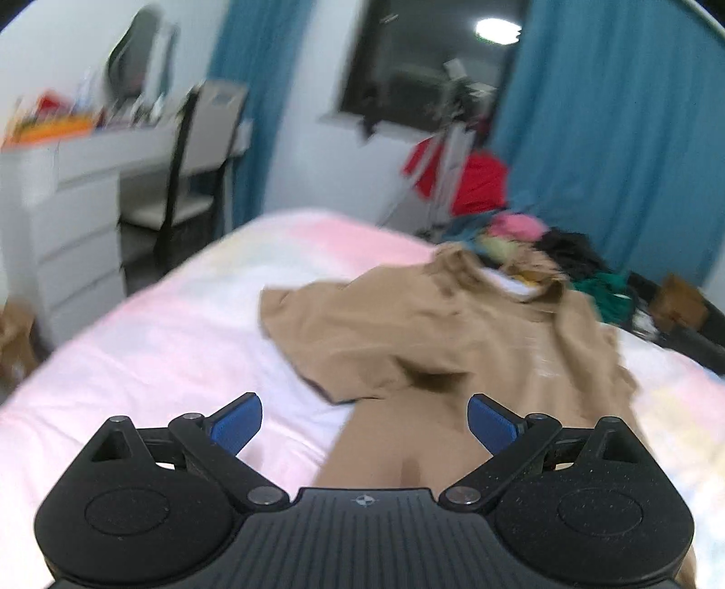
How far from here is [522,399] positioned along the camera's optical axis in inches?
11.62

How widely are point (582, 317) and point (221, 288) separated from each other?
506mm

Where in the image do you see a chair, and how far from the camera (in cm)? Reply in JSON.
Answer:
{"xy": [199, 153], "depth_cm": 100.5}

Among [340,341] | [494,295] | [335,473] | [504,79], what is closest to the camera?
[335,473]

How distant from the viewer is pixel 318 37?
1265mm

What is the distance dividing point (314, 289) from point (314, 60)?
161.2cm

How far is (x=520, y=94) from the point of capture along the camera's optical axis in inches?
44.57

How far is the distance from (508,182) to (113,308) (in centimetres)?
167.6

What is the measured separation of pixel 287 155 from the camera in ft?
5.253

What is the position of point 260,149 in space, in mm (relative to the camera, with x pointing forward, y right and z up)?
(1540, -542, 867)

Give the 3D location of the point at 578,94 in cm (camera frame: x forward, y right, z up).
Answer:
(106.2, 97.4, 101.4)

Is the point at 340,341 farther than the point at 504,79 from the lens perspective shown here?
No

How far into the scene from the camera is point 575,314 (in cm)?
44.5

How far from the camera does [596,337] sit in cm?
41.5

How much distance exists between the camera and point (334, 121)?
4.854 ft

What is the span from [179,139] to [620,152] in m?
1.873

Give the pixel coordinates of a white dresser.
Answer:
[59,212]

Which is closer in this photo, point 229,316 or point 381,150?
point 229,316

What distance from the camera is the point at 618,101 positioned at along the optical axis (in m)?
1.014
